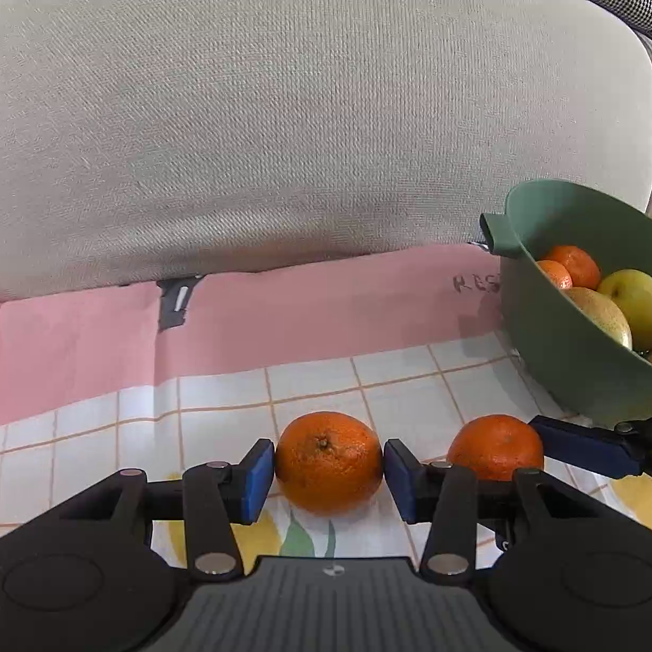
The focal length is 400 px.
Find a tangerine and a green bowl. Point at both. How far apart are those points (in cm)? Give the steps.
Tangerine: at (329, 468), depth ≈ 13.4 cm
Green bowl: at (589, 372), depth ≈ 16.8 cm
Offset in the image plane ≈ 13.3 cm
Depth offset = 16.8 - 13.4 = 3.4 cm
Straight-line distance = √(offset in the image plane² + depth offset²) = √(13.3² + 3.4²) = 13.7 cm
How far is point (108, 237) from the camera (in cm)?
26.1
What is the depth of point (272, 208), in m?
0.282
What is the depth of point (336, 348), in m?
0.233
